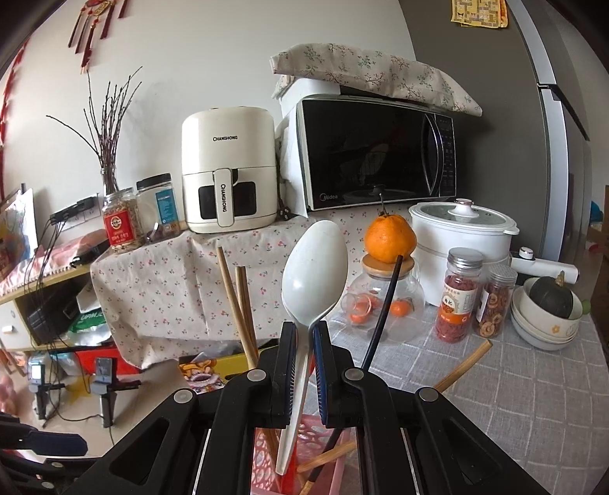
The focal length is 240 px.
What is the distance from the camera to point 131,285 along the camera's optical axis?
464 mm

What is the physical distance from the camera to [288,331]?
4.23 inches

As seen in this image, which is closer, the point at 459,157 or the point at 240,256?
the point at 240,256

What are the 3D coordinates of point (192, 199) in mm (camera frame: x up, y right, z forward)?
(114, -255, 499)

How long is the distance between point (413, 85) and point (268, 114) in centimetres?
36.9

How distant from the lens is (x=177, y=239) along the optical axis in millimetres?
489

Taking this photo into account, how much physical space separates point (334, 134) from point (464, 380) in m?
0.502

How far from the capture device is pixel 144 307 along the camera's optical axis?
48.6 centimetres

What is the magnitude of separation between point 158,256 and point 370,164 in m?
0.522

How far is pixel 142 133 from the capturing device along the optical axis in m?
0.608

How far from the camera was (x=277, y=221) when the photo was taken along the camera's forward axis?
592 millimetres

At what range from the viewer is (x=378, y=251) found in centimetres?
33.5

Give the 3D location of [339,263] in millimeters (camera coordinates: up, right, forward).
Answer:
(-8, 18, 121)

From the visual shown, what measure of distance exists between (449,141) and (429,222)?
1.169ft

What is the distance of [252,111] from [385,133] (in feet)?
1.000

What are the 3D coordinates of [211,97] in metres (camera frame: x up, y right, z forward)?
(0.505, -0.306, 0.644)

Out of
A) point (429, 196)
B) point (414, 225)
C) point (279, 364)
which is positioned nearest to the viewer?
point (279, 364)

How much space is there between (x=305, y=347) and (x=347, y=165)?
457 millimetres

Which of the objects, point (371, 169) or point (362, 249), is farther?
point (362, 249)

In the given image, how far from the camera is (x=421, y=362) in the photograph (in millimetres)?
296

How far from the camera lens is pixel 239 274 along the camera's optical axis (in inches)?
6.97

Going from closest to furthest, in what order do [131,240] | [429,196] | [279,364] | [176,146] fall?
[279,364] < [131,240] < [429,196] < [176,146]
